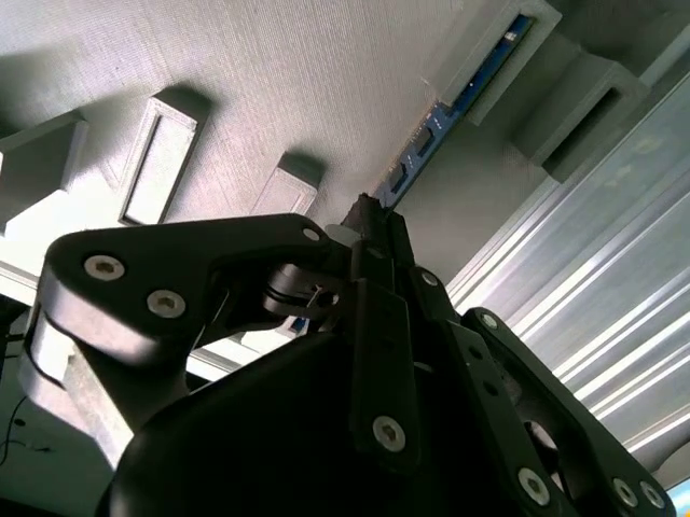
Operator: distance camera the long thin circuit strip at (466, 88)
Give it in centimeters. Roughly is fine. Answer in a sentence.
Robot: The picture puts the long thin circuit strip at (466, 88) at a depth of 12cm.
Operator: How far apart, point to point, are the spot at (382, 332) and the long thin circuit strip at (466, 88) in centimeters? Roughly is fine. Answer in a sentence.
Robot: The direct distance between the spot at (382, 332) and the long thin circuit strip at (466, 88) works out to 8cm.
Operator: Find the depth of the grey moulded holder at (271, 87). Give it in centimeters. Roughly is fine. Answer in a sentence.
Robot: The grey moulded holder at (271, 87) is at a depth of 15cm.
